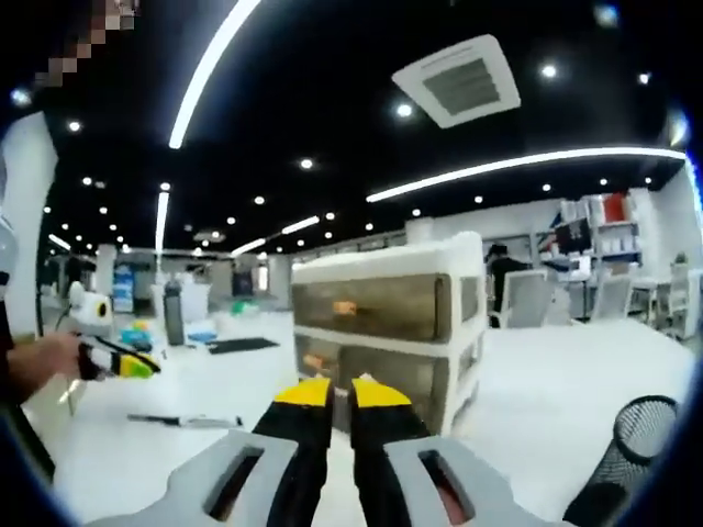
Guess how far the dark pen seen at [183, 419] is from the lens.
The depth of the dark pen seen at [183, 419] is 0.7 feet.
Which is the more distant of pixel [466, 158] and pixel [179, 290]?
Out of pixel [466, 158] and pixel [179, 290], the one further from the camera is pixel [466, 158].
Can you estimate how far pixel [466, 158] is from the dark pen seen at [183, 419]?
Measured point to point, the dark pen seen at [183, 419] and pixel [466, 158] are 12.7 feet apart.
Give the depth of pixel [390, 374] relative to the camera.
The z-distance from the camera to pixel [390, 374] is 0.7 feet.
What's the distance from my viewpoint to pixel [444, 172]?
Pixel [444, 172] is at a depth of 10.8 feet.
